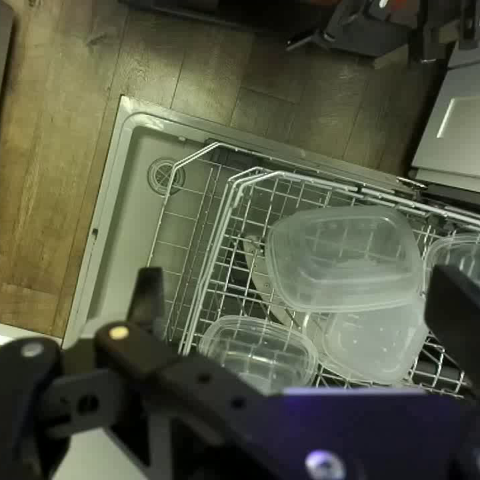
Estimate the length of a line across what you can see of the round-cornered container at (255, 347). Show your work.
Physical size: about 16.1 cm
Opposite edges: (214, 322), (310, 379)
Apparent size = sqrt((310 - 214)^2 + (379 - 322)^2) = 112 px
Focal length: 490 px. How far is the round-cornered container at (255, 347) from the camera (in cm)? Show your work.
Depth = focal length * physical size / apparent size = 490 * 16.1 / 112 = 70.4 cm
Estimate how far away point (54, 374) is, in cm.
10.4
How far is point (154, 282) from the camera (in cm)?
14.4
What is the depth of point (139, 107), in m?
1.04
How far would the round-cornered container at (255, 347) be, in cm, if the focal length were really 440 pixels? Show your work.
Depth = focal length * physical size / apparent size = 440 * 16.1 / 112 = 63.3 cm
